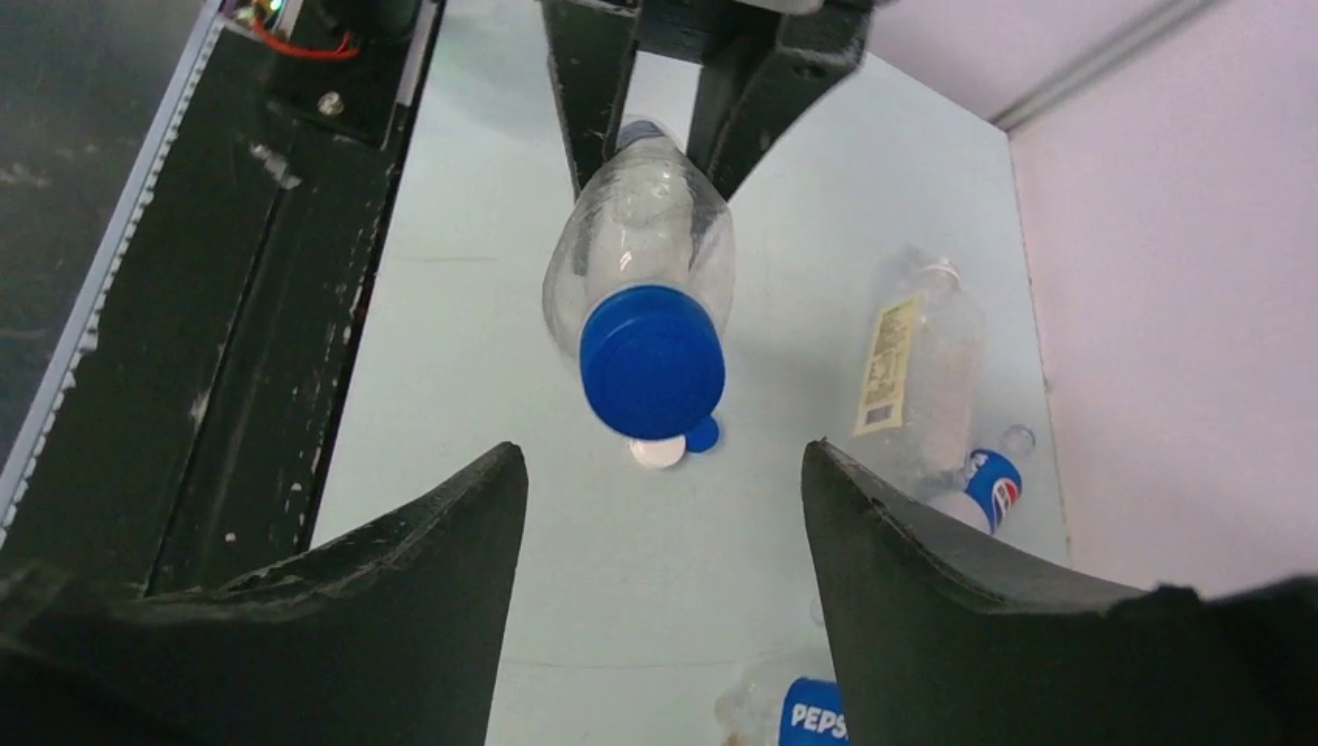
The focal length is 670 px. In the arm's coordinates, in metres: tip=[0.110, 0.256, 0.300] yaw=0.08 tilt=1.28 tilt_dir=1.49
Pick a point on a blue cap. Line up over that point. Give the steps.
Blue cap: at (652, 353)
Going straight down, the gripper lands at: (661, 454)
Gap right in the picture ≈ -0.013 m
Gap up in the picture ≈ 0.014 m
Picture right, in the arm's axes = (cos(yaw), sin(yaw)) = (cos(0.08), sin(0.08)) = (0.997, 0.080)
Picture up, in the arm's axes = (-sin(yaw), cos(yaw)) = (-0.080, 0.997)
Move = gap right * picture right + gap up * picture up = -0.013 * (0.997, 0.080) + 0.014 * (-0.080, 0.997) = (-0.014, 0.013) m
Goal = tip + move = (0.110, 0.256) + (-0.014, 0.013) = (0.096, 0.269) m
Length of the move = sqrt((-0.014)^2 + 0.013^2) = 0.019 m
Lined up before moving (within 0.02 m)? 0.019 < 0.02, so yes
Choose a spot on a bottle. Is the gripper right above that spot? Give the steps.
Bottle: at (638, 278)
Going straight down, the gripper lands at: (661, 454)
Gap right in the picture ≈ -0.009 m
Gap up in the picture ≈ 0.039 m
Picture right, in the arm's axes = (cos(yaw), sin(yaw)) = (cos(0.08), sin(0.08)) = (0.997, 0.080)
Picture up, in the arm's axes = (-sin(yaw), cos(yaw)) = (-0.080, 0.997)
Move = gap right * picture right + gap up * picture up = -0.009 * (0.997, 0.080) + 0.039 * (-0.080, 0.997) = (-0.012, 0.038) m
Goal = tip + move = (0.110, 0.256) + (-0.012, 0.038) = (0.098, 0.294) m
Length of the move = sqrt((-0.012)^2 + 0.038^2) = 0.040 m
Lined up (within 0.02 m)? 0.040 >= 0.02, so no
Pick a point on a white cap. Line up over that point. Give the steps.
White cap: at (656, 459)
Going straight down, the gripper lands at: (661, 454)
Gap right in the picture ≈ 0.148 m
Gap up in the picture ≈ 0.074 m
Picture right, in the arm's axes = (cos(yaw), sin(yaw)) = (cos(0.08), sin(0.08)) = (0.997, 0.080)
Picture up, in the arm's axes = (-sin(yaw), cos(yaw)) = (-0.080, 0.997)
Move = gap right * picture right + gap up * picture up = 0.148 * (0.997, 0.080) + 0.074 * (-0.080, 0.997) = (0.142, 0.086) m
Goal = tip + move = (0.110, 0.256) + (0.142, 0.086) = (0.252, 0.342) m
Length of the move = sqrt(0.142^2 + 0.086^2) = 0.166 m
Lined up before moving (within 0.02 m)? 0.166 >= 0.02, so no
